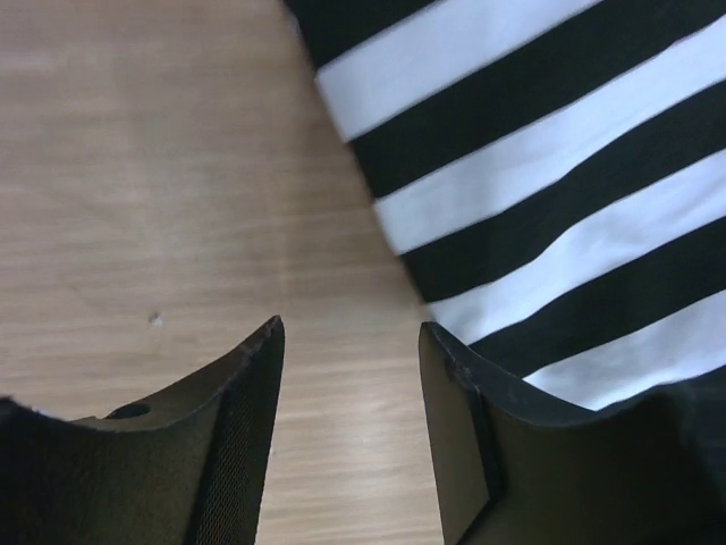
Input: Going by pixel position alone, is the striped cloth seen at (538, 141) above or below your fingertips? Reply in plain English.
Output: In the shot, the striped cloth seen at (538, 141) is above the fingertips.
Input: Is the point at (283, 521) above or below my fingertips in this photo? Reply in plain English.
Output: The point at (283, 521) appears below the fingertips in the photo.
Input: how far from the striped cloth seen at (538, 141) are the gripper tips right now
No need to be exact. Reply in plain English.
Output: From the fingertips, the distance to the striped cloth comes to 8 cm.
